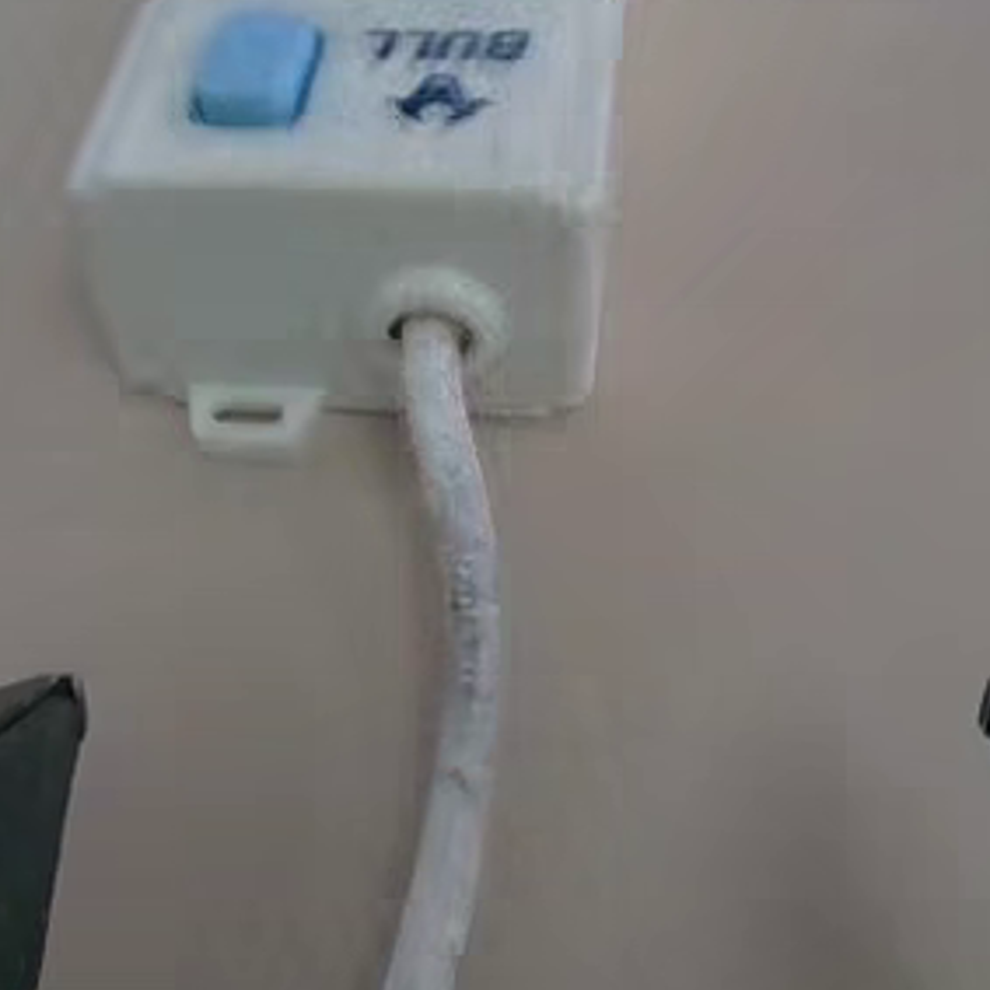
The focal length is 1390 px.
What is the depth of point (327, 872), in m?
0.120
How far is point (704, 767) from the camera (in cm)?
12.5
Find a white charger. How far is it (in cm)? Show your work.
Pixel: (355, 120)
Edges: (105, 96), (614, 128)
Size in the image = √((614 - 105)² + (128 - 96)²) = 510 px
Real size ≈ 5.4 cm
Depth = focal length × real size / size in the image = 1390 × 5.4 / 510 = 14.7 cm
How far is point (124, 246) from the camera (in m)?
0.145
